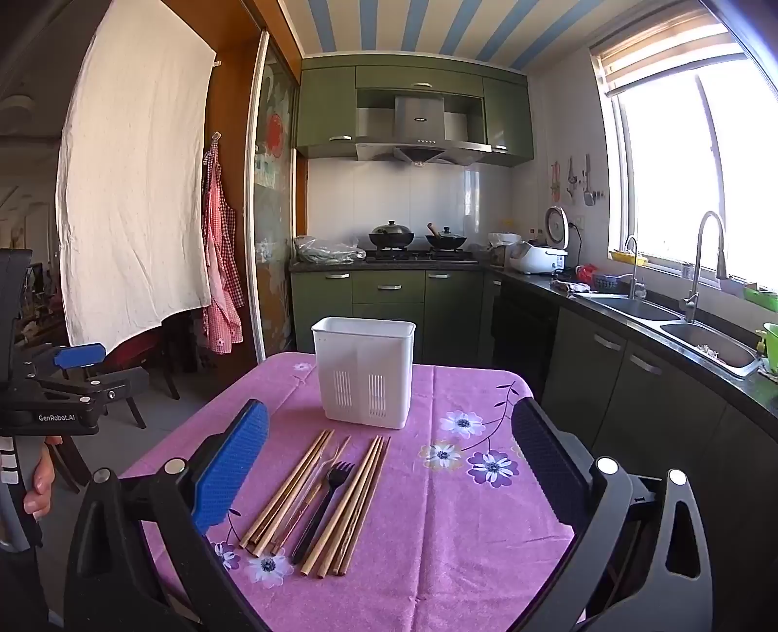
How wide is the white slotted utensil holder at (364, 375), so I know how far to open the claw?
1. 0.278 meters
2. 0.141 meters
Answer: 2. 0.141 meters
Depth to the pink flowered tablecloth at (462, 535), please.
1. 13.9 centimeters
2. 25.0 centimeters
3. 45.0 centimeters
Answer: 2. 25.0 centimeters
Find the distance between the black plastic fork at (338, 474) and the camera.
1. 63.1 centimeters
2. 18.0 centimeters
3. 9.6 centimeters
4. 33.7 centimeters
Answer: 4. 33.7 centimeters
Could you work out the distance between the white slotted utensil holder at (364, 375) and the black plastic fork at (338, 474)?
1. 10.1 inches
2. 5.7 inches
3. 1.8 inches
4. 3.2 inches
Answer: 2. 5.7 inches
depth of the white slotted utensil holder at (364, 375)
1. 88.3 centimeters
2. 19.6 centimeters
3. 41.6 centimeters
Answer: 3. 41.6 centimeters
